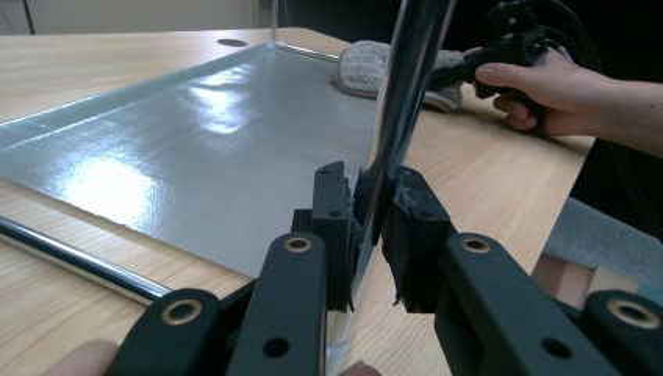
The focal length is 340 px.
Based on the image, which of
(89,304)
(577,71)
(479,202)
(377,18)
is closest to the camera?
(89,304)

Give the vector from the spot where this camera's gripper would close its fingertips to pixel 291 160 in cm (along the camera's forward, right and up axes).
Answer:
(16.7, -4.2, 2.5)

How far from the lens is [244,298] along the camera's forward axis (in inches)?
2.82

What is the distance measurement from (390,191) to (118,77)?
38.7 cm

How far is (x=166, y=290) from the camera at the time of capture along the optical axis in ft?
0.53

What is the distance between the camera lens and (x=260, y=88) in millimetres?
402

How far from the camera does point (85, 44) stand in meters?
0.44

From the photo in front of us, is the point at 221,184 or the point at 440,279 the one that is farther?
the point at 221,184

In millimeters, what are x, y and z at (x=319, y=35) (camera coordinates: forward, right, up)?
(705, -24, 318)

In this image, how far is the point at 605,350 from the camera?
0.06 meters

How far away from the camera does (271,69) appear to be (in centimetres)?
46.7

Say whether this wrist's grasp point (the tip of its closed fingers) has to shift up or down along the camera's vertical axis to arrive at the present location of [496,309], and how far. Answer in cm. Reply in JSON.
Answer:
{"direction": "down", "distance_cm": 1.8}

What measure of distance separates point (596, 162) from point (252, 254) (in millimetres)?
1307

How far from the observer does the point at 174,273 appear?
17.0cm

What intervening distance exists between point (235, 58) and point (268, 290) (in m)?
0.47

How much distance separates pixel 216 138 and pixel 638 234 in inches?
58.98

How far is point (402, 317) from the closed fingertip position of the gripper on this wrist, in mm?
89

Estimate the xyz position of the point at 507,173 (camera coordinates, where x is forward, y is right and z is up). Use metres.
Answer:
(0.319, 0.166, 0.014)

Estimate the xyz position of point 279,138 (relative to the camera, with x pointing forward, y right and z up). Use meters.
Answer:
(0.306, -0.047, 0.045)

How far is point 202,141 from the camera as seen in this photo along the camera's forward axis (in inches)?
11.09

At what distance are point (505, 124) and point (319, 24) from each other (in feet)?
3.89

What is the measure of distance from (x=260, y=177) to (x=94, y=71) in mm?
269

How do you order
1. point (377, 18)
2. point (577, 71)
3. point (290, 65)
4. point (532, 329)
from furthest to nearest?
point (377, 18) → point (290, 65) → point (577, 71) → point (532, 329)

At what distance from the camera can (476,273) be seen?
6.5 centimetres

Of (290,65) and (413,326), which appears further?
(290,65)

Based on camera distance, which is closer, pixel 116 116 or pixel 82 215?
pixel 82 215

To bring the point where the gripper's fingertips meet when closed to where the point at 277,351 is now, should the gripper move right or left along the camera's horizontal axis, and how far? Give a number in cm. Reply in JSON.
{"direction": "left", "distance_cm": 1.8}
